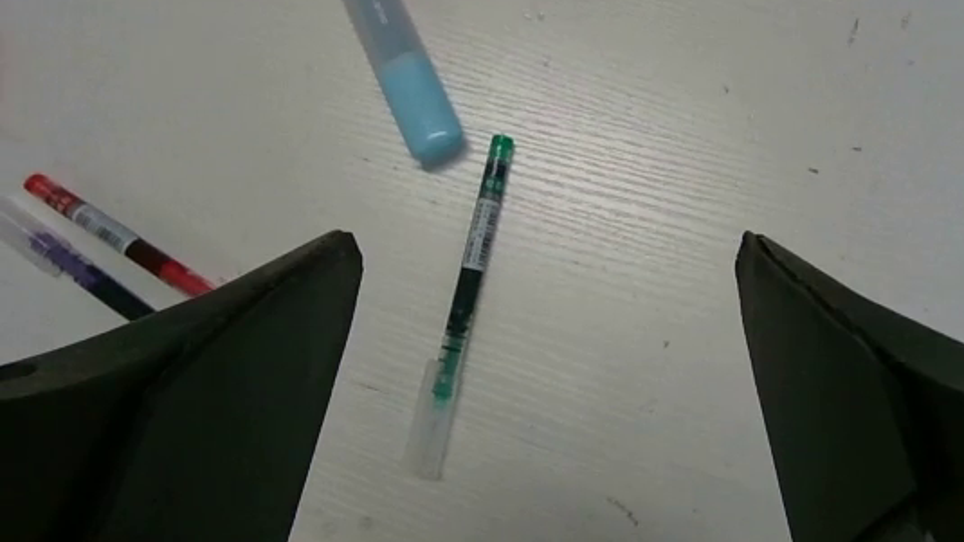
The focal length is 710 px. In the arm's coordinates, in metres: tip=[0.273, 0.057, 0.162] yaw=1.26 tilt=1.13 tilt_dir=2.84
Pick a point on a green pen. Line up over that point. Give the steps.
Green pen: at (476, 251)
Where the gripper would land: (573, 297)
Gap right in the image ≈ -0.041 m
Gap up in the image ≈ 0.018 m
Image right, in the arm's axes = (cos(yaw), sin(yaw)) = (cos(1.26), sin(1.26)) = (0.306, 0.952)
Image up, in the arm's axes = (-sin(yaw), cos(yaw)) = (-0.952, 0.306)
Move = gap right × image right + gap up × image up = -0.041 × (0.306, 0.952) + 0.018 × (-0.952, 0.306) = (-0.030, -0.034) m
Goal = tip + move = (0.273, 0.057) + (-0.030, -0.034) = (0.243, 0.023) m
Distance to move = √((-0.030)² + (-0.034)²) = 0.045 m
Lined up before moving (within 0.02 m)? 0.045 ≥ 0.02, so no
